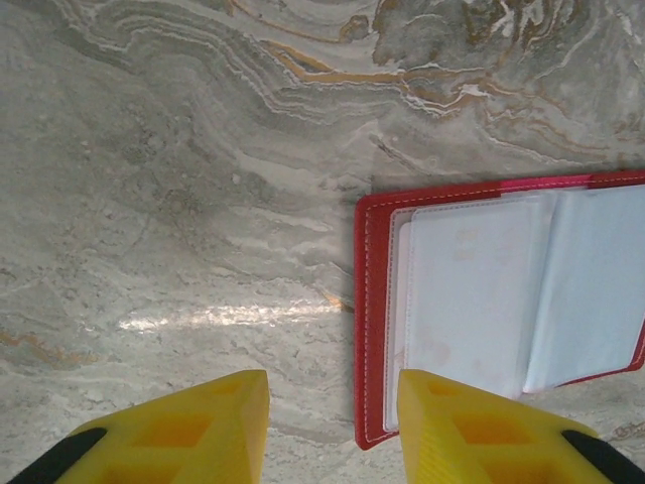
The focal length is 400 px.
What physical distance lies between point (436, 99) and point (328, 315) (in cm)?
8.4

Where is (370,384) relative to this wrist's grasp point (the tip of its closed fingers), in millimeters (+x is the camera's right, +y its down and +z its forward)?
(15, 19, 58)

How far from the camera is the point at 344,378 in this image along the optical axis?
157 mm

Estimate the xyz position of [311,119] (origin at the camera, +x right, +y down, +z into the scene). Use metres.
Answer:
(-0.005, -0.038, 0.121)

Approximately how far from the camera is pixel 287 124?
120 mm

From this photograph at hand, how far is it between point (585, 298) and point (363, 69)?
139mm

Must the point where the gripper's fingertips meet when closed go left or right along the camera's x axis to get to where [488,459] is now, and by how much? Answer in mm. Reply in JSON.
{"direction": "right", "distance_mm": 22}

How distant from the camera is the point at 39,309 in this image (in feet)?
0.381

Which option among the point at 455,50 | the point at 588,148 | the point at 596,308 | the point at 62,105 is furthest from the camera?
the point at 596,308

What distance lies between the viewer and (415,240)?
0.136 meters

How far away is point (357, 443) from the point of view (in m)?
0.157

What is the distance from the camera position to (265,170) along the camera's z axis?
0.122 metres

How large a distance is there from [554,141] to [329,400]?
5.27 inches

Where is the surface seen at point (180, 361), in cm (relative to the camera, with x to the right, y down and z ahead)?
(-5.0, 4.1, 13.4)

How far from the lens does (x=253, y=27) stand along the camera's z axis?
0.357 ft

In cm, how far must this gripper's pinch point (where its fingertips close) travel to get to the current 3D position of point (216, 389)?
2.8

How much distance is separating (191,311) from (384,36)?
10.6 cm

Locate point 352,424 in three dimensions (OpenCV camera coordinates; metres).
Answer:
(0.010, 0.077, 0.166)

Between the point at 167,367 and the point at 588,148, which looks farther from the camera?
the point at 588,148

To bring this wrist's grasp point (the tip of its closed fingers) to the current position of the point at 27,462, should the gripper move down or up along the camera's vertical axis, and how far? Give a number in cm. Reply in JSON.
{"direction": "down", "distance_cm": 3.8}

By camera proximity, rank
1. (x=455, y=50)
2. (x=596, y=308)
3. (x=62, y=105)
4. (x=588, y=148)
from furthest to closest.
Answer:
(x=596, y=308), (x=588, y=148), (x=455, y=50), (x=62, y=105)

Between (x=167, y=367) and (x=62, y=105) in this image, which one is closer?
(x=62, y=105)

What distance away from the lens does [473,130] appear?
13.8 cm

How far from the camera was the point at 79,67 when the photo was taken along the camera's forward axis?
0.329 ft

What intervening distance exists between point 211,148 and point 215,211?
0.062 ft

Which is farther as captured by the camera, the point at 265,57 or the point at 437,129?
the point at 437,129
